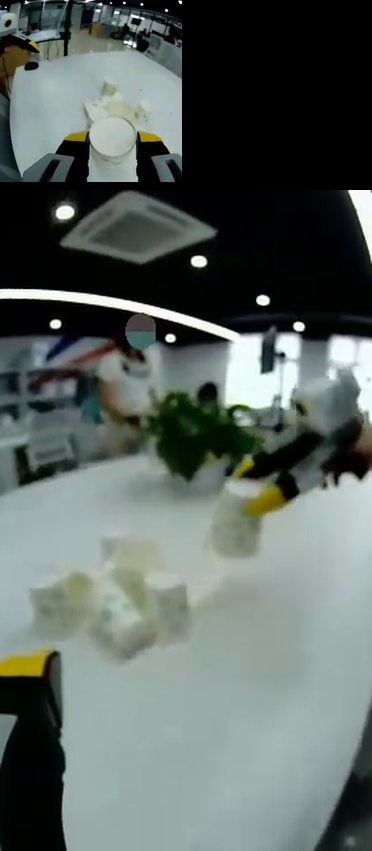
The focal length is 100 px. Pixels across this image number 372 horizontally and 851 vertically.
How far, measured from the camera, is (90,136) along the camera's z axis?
0.101 metres

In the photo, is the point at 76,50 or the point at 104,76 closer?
the point at 104,76

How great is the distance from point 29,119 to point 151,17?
5.913m

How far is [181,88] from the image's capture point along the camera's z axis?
54.5 cm

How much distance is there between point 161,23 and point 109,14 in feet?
9.733

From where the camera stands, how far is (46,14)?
4.148 meters

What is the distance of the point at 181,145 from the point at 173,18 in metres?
5.738

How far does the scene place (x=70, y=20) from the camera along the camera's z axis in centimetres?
65.0

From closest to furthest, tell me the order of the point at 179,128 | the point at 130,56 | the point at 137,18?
the point at 179,128 → the point at 130,56 → the point at 137,18

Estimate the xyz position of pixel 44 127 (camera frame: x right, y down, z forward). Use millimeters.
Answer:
(-151, 112, 288)

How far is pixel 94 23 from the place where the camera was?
14.213 feet

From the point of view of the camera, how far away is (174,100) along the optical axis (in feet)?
1.418

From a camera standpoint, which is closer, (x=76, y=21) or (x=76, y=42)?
(x=76, y=42)

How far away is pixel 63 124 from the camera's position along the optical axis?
1.000ft

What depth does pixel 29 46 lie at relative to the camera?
0.801ft

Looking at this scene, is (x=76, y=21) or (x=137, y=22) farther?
(x=76, y=21)

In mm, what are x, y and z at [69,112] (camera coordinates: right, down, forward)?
(-76, 74, 343)

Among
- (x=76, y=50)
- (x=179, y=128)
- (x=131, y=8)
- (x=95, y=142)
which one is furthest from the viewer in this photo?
(x=131, y=8)

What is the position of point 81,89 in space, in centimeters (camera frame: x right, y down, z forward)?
(-4.0, -0.8, 44.4)

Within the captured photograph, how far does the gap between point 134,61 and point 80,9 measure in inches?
231.64

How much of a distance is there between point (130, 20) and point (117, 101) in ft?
19.013

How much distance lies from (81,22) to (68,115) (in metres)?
6.179

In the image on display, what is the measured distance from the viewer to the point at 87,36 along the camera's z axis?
4816 mm
